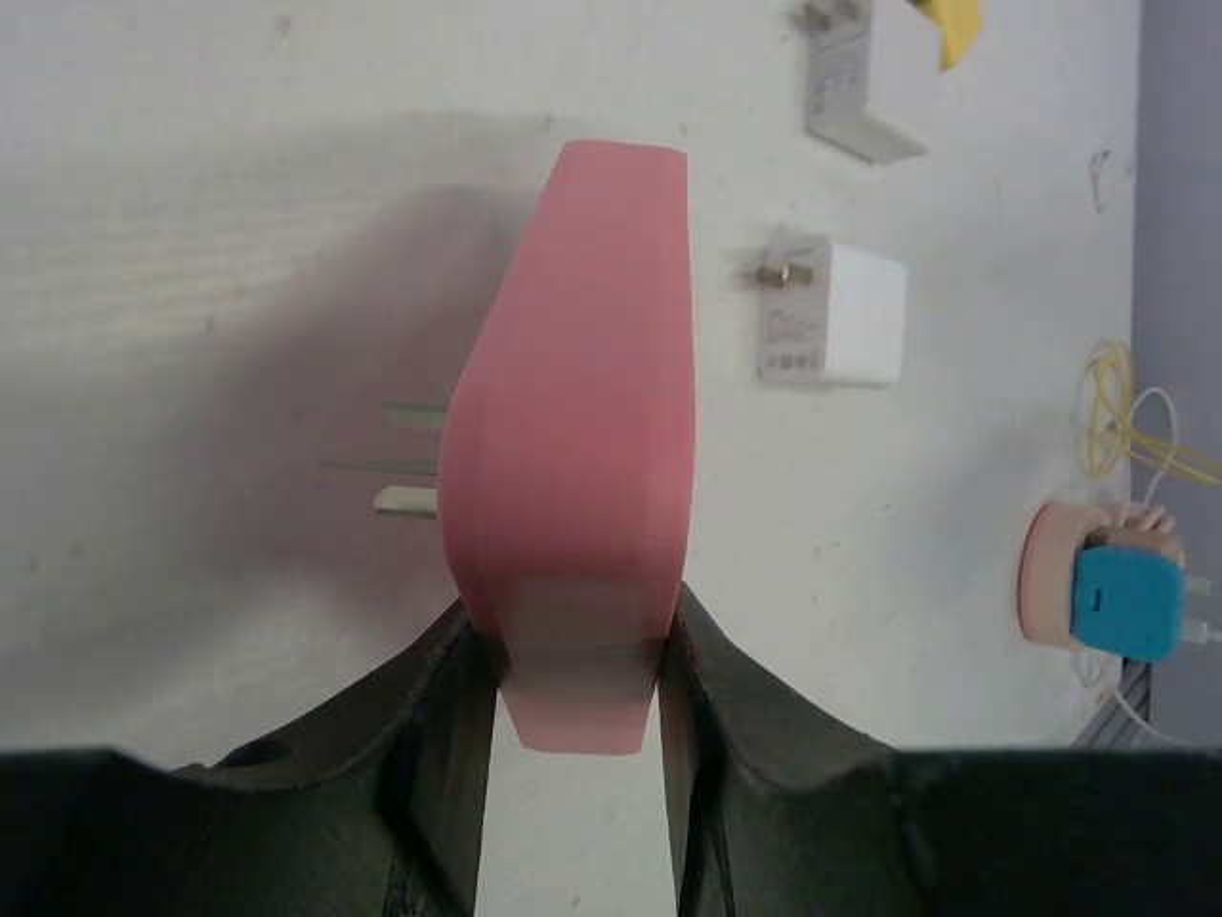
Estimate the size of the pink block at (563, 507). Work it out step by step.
Real span ≈ 12.9 cm
Endpoints: (546, 750), (590, 142)
Apparent span = √((590 − 546)² + (750 − 142)²) = 610 px
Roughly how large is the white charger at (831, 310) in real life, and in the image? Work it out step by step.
Real span ≈ 5.3 cm
Endpoints: (831, 239), (831, 384)
Apparent span = 384 − 239 = 145 px
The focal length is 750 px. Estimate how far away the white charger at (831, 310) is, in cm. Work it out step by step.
Distance from the camera = focal length × real span / apparent span = 750 × 5.3 / 145 = 27.4 cm
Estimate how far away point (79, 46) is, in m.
0.15
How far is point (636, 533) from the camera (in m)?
0.09
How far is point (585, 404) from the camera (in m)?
0.09
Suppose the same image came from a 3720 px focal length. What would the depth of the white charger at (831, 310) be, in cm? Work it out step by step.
Distance from the camera = focal length × real span / apparent span = 3720 × 5.3 / 145 = 136.0 cm
